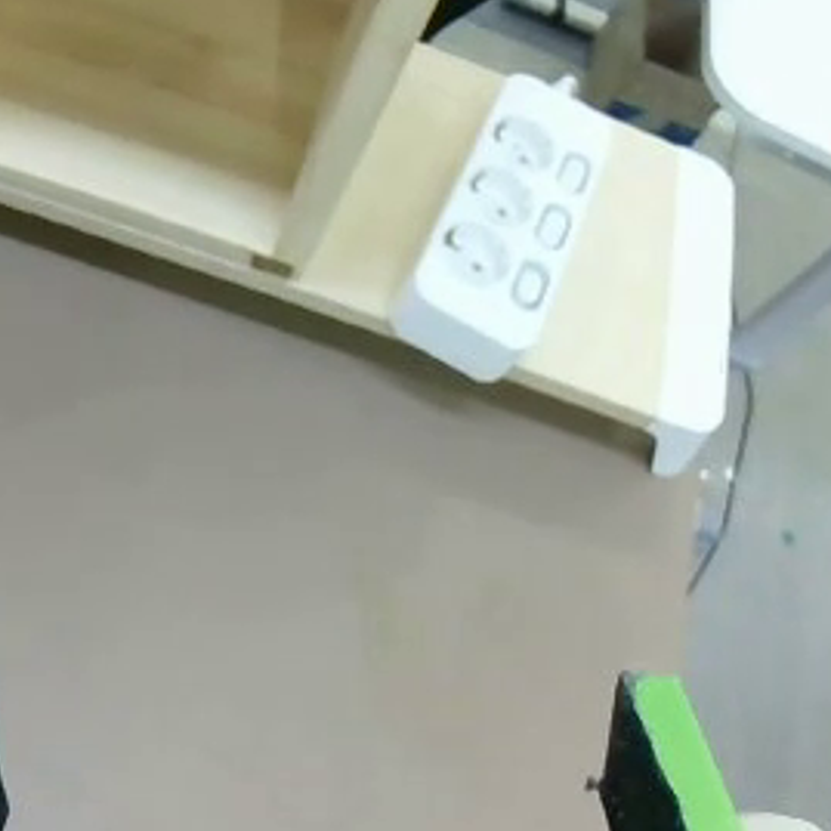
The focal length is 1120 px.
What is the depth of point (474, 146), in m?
0.575
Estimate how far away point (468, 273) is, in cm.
53.9
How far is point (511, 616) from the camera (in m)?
0.573
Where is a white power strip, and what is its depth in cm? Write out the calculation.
Pixel: (474, 304)
Edge pixels: (452, 195), (571, 254)
Span in the image = sqrt((571 - 452)**2 + (254 - 195)**2) = 133 px
Real span ~ 6.9 cm
Depth = focal length * real span / span in the image = 1120 * 6.9 / 133 = 58.1 cm
